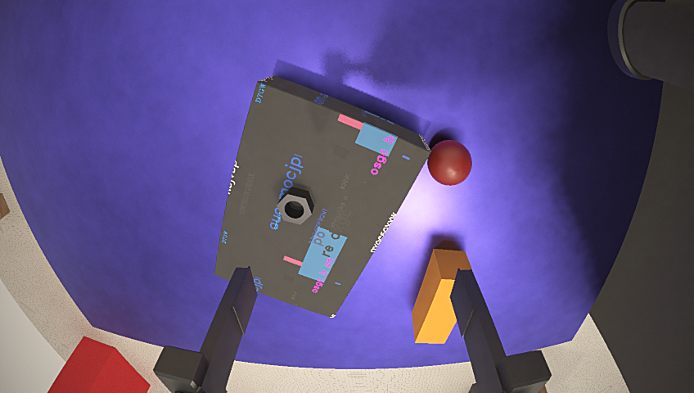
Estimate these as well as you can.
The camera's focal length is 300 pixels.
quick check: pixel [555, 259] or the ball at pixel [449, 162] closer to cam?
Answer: The ball at pixel [449, 162].
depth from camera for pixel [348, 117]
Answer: 8.6 in.
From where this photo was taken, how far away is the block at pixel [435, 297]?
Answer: 11.5 in.
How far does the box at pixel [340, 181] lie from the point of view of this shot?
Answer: 9.6 in.
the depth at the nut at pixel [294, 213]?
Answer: 10.0 in.
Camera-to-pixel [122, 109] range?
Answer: 10.5 in.
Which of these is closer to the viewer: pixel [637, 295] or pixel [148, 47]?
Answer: Pixel [148, 47].
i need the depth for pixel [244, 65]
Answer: 9.6 in.
